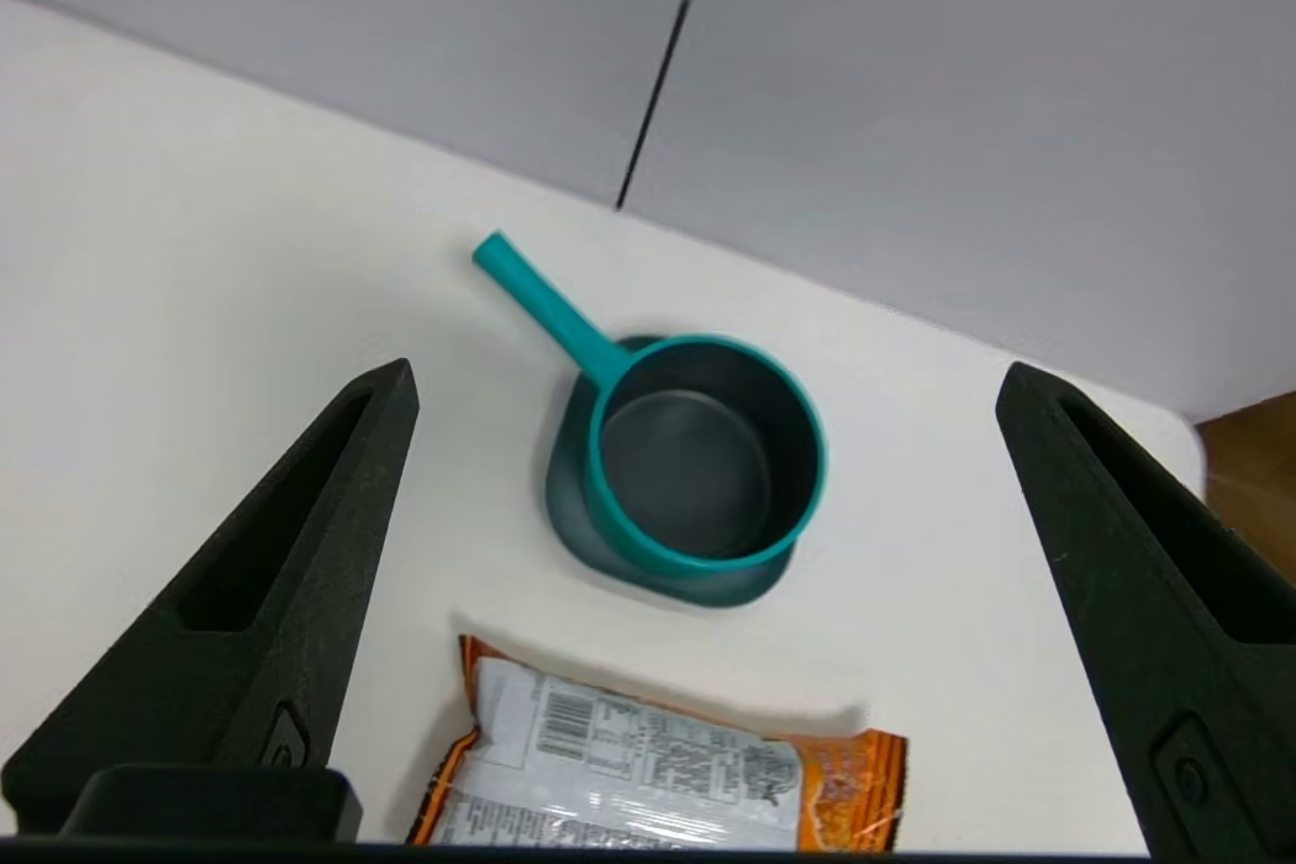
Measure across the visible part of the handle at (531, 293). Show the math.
Actual span ≈ 8.7 cm
Edges: (480, 245), (620, 377)
Apparent span = √((620 - 480)² + (377 - 245)²) = 192 px
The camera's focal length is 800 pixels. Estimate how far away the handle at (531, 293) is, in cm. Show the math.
Distance from the camera = focal length · actual span / apparent span = 800 · 8.7 / 192 = 36.2 cm
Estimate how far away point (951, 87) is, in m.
0.329
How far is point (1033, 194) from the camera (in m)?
0.374
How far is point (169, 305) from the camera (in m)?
0.406
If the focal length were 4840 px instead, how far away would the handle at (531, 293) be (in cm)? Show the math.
Distance from the camera = focal length · actual span / apparent span = 4840 · 8.7 / 192 = 219.3 cm
